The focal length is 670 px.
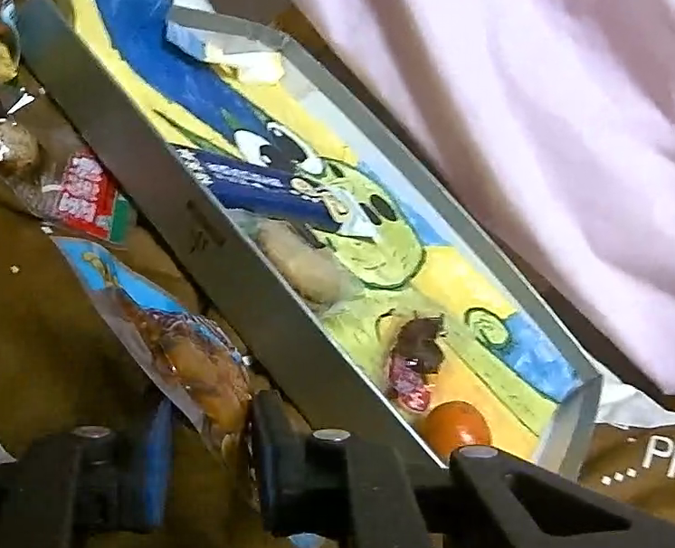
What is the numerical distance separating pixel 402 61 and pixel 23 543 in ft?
1.52

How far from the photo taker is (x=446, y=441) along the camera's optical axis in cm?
28.0

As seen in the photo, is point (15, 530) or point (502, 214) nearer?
point (15, 530)

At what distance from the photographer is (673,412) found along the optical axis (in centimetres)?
44.4

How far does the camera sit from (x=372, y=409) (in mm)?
244

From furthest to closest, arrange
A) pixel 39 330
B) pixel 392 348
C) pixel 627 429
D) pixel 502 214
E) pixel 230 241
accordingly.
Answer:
pixel 502 214, pixel 627 429, pixel 392 348, pixel 230 241, pixel 39 330

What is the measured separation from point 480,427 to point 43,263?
19.2 cm

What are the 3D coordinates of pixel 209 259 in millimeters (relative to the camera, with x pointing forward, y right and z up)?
(268, -51, 6)

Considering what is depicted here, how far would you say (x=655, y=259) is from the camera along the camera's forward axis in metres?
0.49

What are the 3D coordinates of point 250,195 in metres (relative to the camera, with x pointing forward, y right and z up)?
(0.335, -0.043, 0.039)

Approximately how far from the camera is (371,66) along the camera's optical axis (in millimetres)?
491

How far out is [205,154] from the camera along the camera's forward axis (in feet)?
1.11

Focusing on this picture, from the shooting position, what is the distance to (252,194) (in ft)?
1.10

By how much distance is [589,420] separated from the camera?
373 mm

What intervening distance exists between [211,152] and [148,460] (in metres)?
0.26

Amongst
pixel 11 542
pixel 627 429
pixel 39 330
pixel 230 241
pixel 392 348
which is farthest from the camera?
pixel 627 429

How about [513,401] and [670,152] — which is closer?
[513,401]

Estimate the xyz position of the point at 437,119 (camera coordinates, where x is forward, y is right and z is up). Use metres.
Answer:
(0.481, 0.075, 0.110)

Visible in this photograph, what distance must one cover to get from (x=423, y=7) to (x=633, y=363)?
0.31m

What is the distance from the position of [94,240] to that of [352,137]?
0.28 meters

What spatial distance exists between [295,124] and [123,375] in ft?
0.99

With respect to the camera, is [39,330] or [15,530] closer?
[15,530]

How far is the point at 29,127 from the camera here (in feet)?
0.92
